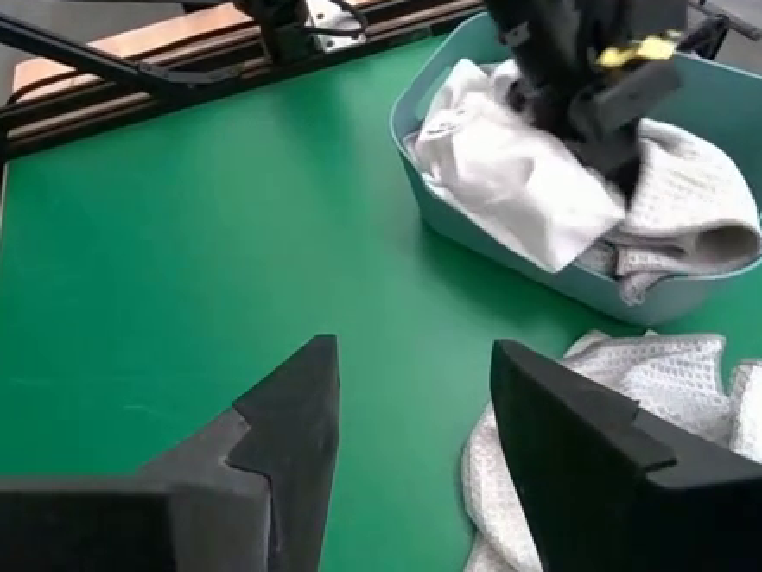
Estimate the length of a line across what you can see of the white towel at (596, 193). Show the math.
Physical size ≈ 24.0 cm
Edge pixels: (424, 123), (754, 257)
Size in pixels = √((754 - 424)² + (257 - 123)²) = 356 px
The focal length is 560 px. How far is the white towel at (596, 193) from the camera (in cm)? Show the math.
Depth = focal length · physical size / size in pixels = 560 · 24.0 / 356 = 37.8 cm
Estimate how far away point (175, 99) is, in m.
0.649
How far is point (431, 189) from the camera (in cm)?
42.6
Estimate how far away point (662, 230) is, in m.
0.367
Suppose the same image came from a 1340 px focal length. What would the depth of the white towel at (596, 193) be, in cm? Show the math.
Depth = focal length · physical size / size in pixels = 1340 · 24.0 / 356 = 90.3 cm
